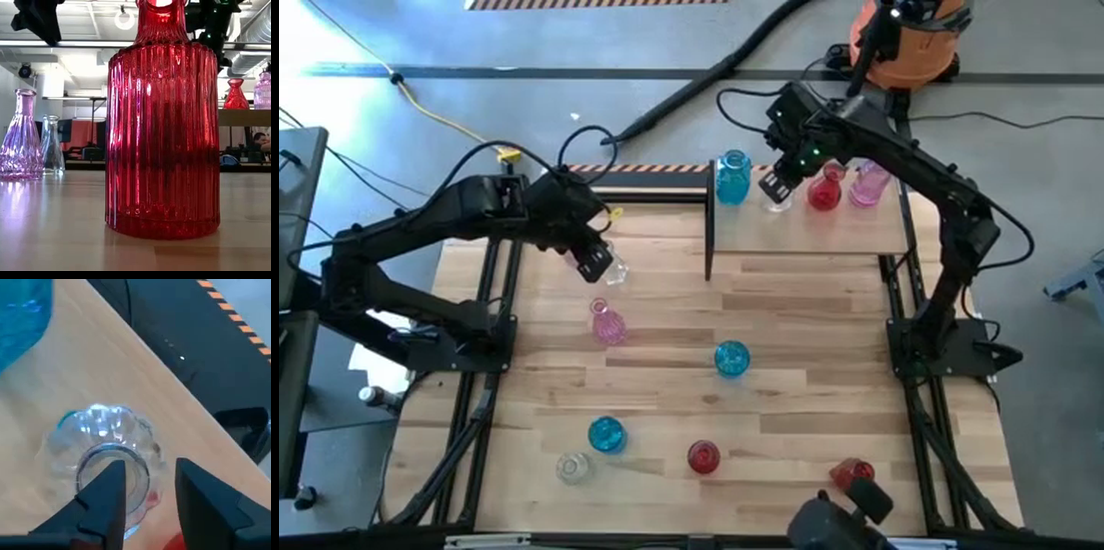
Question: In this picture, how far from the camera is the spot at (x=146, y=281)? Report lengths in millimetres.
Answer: 1212mm, roughly.

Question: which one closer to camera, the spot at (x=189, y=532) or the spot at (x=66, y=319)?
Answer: It looks like the spot at (x=189, y=532) is nearer.

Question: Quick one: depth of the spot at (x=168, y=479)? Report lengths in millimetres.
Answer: It's 193mm away.

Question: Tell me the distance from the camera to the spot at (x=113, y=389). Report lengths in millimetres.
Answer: About 189mm.

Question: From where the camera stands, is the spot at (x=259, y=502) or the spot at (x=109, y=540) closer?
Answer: the spot at (x=109, y=540)

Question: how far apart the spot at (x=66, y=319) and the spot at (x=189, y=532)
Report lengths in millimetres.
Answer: roughly 147mm

